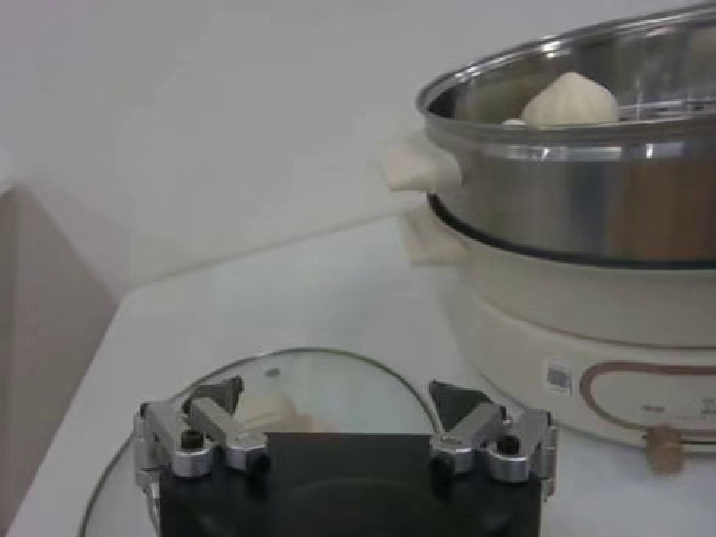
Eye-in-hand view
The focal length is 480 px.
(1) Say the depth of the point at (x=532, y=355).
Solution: ~327 millimeters
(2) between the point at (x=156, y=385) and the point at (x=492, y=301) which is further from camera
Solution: the point at (x=156, y=385)
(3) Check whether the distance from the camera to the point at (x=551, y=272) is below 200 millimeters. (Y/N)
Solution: N
